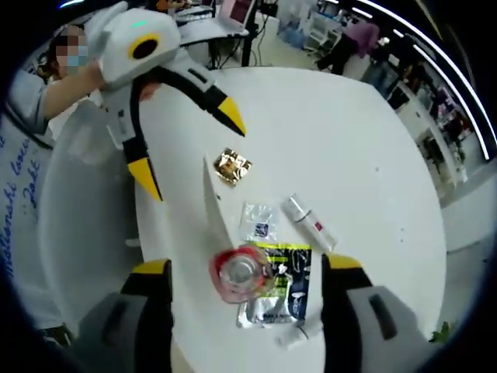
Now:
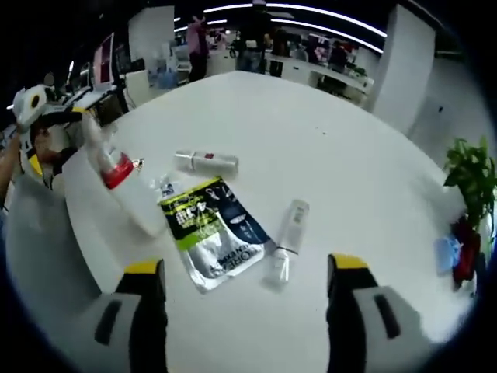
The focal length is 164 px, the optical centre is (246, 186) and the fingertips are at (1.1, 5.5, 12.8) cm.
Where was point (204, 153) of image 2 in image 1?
[316, 220]
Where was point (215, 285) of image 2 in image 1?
[249, 326]
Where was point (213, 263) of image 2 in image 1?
[259, 314]
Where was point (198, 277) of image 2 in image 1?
[242, 317]
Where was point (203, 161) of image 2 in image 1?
[310, 227]
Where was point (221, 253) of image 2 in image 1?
[269, 311]
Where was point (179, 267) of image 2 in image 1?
[234, 304]
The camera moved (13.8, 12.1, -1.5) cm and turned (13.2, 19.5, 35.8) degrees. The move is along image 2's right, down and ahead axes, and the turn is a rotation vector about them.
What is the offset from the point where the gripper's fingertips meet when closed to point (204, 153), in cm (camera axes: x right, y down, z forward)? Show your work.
Match in image 1: (316, 220)
Lens distortion: too large to triangulate
Depth by eye ≈ 28.5 cm
Right of the camera ≈ -7.6 cm
Down from the camera ≈ -5.9 cm
From the fingertips = (right, down, depth) - fingertips = (-7.6, -5.9, 28.5) - (1.1, 5.5, 12.8) = (-8.7, -11.4, 15.7) cm
Between the fingers? no
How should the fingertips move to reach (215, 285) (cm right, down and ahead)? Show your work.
Match in image 1: (249, 326)
Lens distortion: too large to triangulate
Depth by eye ≈ 17.1 cm
Right of the camera ≈ -3.8 cm
Down from the camera ≈ 12.2 cm
From the fingertips = (right, down, depth) - fingertips = (-3.8, 12.2, 17.1) - (1.1, 5.5, 12.8) = (-4.9, 6.7, 4.3) cm
Between the fingers? no
